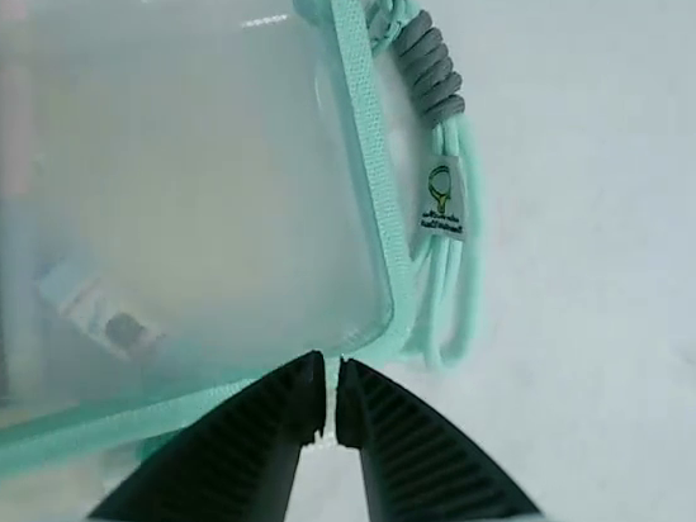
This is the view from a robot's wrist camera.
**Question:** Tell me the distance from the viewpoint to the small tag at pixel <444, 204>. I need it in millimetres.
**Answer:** Approximately 212 millimetres.

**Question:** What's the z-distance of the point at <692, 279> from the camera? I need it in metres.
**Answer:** I'd say 0.233 metres.

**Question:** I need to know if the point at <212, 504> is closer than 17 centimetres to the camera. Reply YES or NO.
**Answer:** YES

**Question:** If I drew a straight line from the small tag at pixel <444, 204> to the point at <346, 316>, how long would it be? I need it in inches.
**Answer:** Estimated: 2.2 inches.

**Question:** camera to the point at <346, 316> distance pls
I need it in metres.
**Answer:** About 0.212 metres from the camera.

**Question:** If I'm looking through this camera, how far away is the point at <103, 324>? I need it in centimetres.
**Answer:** Depth: 19.9 centimetres.

